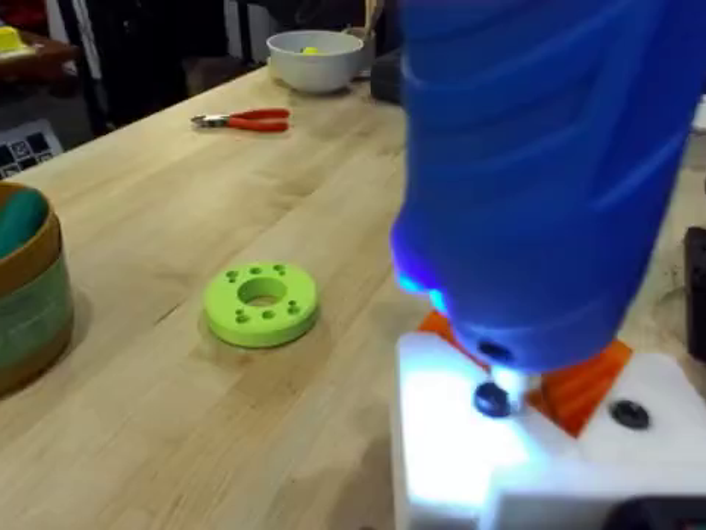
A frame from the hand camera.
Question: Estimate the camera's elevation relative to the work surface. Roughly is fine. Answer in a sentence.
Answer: The camera is at 29 cm.

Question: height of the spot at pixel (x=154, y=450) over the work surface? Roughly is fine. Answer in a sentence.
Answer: Its height is 0 cm.

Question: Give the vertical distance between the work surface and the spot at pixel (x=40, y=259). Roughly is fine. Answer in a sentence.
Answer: It's 9 cm up.

